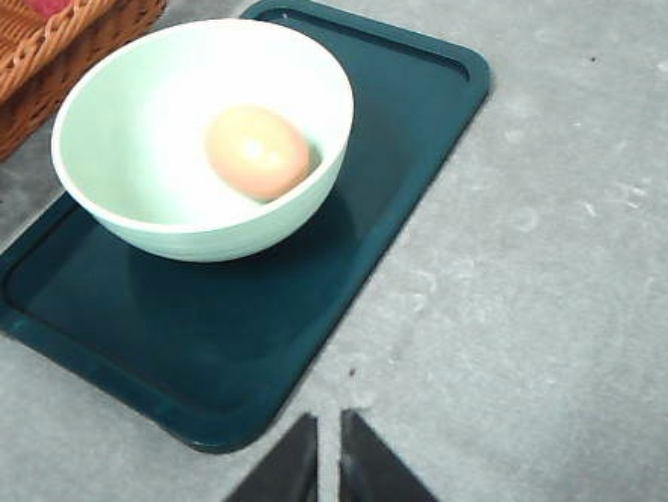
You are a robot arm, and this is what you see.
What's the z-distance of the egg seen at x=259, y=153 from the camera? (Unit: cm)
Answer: Close to 31.5 centimetres.
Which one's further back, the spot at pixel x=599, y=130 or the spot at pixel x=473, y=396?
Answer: That's the spot at pixel x=599, y=130.
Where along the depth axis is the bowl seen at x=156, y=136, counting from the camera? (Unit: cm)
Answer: Somewhere near 35.1 centimetres.
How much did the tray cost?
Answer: Can't tell from the photo.
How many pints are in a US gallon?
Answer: 8 pints
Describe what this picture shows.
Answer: A pale green bowl holding a brown egg sits on a dark teal tray on a gray surface, with part of a wicker basket in the corner and dark gripper tips at the bottom edge.
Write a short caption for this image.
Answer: An egg rests in a light green bowl on a dark tray.
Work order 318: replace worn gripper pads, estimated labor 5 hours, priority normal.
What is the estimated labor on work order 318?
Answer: The estimated labor is 5 hours.
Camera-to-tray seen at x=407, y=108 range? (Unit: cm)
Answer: 38.3 centimetres from the camera.
